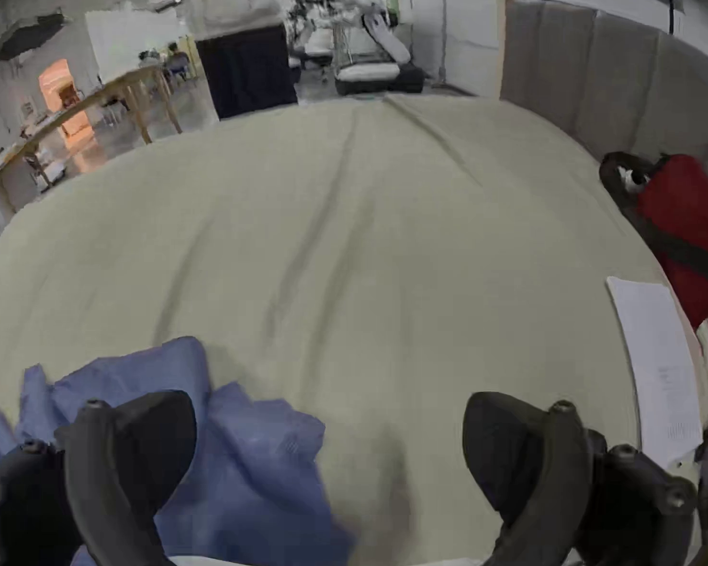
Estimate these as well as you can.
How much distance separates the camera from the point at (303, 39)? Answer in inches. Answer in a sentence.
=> The camera is separated from the point at (303, 39) by 117.8 inches.
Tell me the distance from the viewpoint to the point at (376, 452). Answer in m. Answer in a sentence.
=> The point at (376, 452) appears at a camera distance of 0.152 meters.
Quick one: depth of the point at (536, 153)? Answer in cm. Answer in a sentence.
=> The distance between the lens and the point at (536, 153) is 39.4 centimeters.
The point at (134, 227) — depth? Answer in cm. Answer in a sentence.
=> The estimated depth of the point at (134, 227) from the camera is 31.4 centimeters.
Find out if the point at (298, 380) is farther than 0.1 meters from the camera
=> yes
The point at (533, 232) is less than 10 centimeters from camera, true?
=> no
